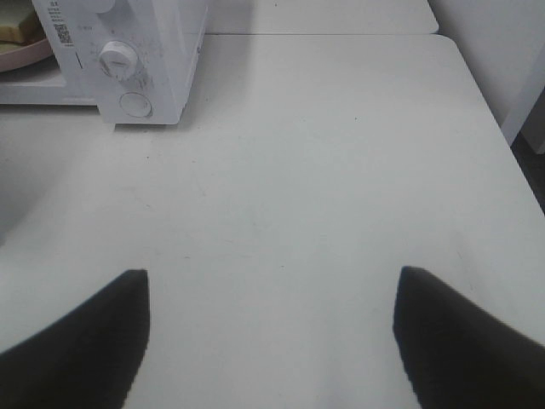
From the camera, how far is the spot at pixel x=492, y=129?

20.6 inches

Given the spot at pixel x=327, y=92 and the spot at pixel x=180, y=169, return the one closer to the camera.

the spot at pixel x=180, y=169

Compute the depth of the microwave at x=163, y=51 in camera coordinates.

17.6 inches

What's the range from the camera to the sandwich at x=13, y=31?

20.0 inches

So is the spot at pixel x=423, y=226 further from the camera than 26 inches, would you say?

no

nearer the camera? the spot at pixel x=382, y=124 or the spot at pixel x=129, y=202

the spot at pixel x=129, y=202

What distance is there between the sandwich at x=13, y=31 and the microwave at x=163, y=51?

8.2 inches

Depth to the spot at pixel x=295, y=268, please.

15.4 inches

